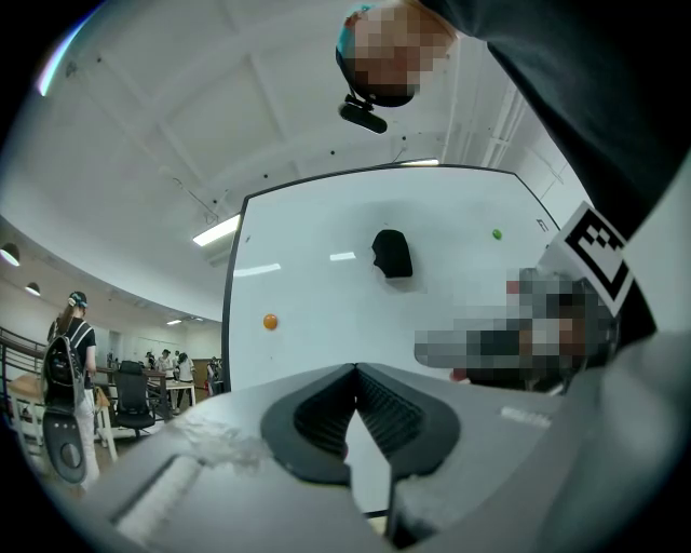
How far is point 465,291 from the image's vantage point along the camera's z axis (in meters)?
0.29

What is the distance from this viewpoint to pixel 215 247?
9.685ft

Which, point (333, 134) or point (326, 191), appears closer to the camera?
point (326, 191)

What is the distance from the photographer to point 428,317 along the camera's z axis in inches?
11.11

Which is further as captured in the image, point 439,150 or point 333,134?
point 439,150

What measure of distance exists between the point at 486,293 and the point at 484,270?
0.06m

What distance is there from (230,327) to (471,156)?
330.4cm

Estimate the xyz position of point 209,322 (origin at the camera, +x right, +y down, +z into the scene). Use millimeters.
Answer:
(-3399, 1121, 3270)

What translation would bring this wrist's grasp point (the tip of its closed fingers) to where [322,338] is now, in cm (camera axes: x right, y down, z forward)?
(-5.3, 5.8, 17.4)

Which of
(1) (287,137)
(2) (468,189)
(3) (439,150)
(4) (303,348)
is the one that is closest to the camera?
(4) (303,348)

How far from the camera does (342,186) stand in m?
0.45

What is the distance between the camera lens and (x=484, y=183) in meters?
0.43

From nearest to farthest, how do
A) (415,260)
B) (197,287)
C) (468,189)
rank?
(415,260), (468,189), (197,287)

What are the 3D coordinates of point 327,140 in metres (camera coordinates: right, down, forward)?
(-0.268, -1.917, 1.880)

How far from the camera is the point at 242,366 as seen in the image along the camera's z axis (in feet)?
0.89

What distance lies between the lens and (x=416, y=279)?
31.4cm

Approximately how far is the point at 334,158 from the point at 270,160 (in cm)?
95.5

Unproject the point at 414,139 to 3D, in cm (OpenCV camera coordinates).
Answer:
(102.0, -209.3, 193.1)

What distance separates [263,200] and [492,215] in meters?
0.71

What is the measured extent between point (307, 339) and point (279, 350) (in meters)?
0.06

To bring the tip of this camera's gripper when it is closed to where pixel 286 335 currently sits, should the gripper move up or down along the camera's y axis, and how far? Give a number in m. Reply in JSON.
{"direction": "down", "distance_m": 0.058}

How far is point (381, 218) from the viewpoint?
0.38 meters

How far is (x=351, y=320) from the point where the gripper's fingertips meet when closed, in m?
0.18

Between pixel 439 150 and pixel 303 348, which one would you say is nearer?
pixel 303 348

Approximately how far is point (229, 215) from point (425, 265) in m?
3.56

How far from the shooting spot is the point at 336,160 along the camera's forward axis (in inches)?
85.51

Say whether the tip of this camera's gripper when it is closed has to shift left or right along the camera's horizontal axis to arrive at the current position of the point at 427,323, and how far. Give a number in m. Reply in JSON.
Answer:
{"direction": "right", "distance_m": 0.140}
